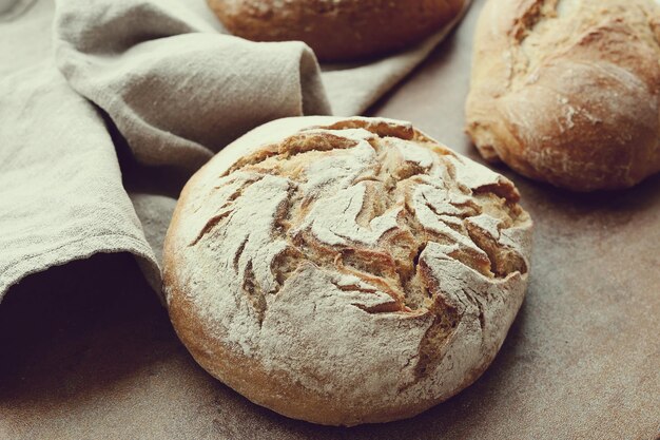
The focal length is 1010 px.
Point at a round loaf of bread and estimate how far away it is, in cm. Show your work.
Location: (345, 269)
Opposite edges: (165, 266), (525, 272)
Span in the image = sqrt((525 - 165)**2 + (272 - 266)**2) = 360 px
True span ~ 21.0 cm
Depth = focal length * true span / span in the image = 1010 * 21.0 / 360 = 58.9 cm
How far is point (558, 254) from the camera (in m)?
0.692
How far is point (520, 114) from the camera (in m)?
0.724
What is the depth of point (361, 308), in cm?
56.6
